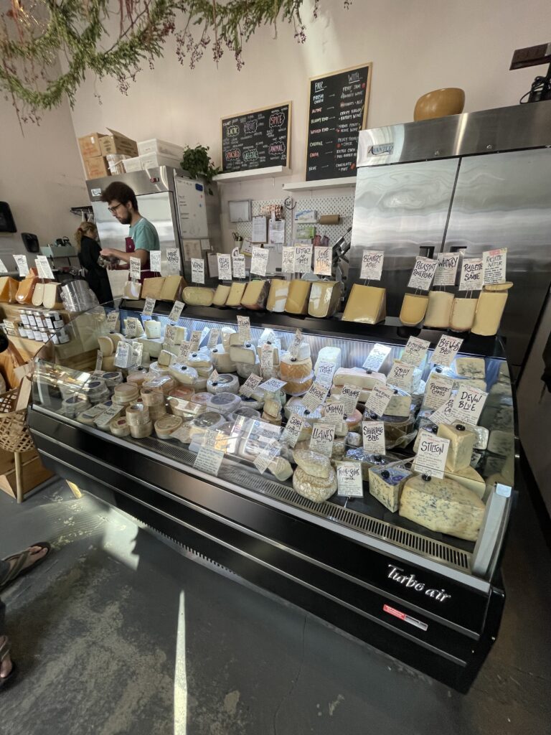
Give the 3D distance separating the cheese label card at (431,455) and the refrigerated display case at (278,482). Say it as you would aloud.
Seventeen inches.
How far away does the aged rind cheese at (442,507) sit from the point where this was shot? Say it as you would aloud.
Thirty-four inches.
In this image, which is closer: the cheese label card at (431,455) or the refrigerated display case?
The cheese label card.
